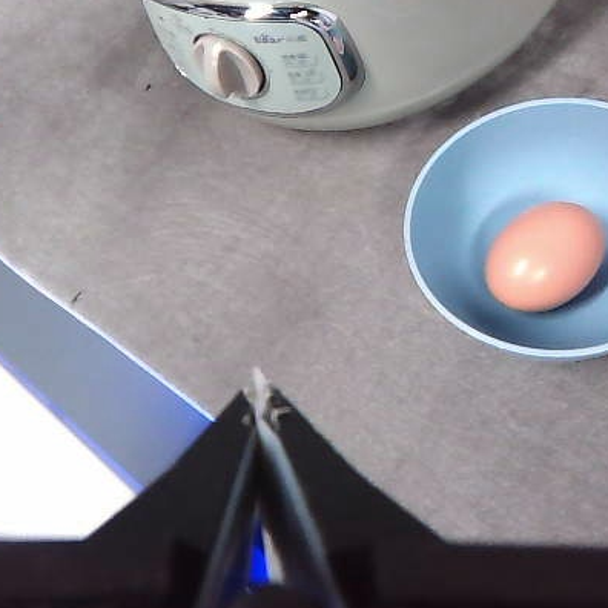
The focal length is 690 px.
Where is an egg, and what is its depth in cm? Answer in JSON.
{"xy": [547, 255], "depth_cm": 30.5}
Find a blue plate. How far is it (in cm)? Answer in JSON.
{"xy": [598, 155], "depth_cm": 32.2}
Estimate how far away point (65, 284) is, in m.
0.44
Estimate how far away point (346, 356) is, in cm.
35.8
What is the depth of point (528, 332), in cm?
31.7
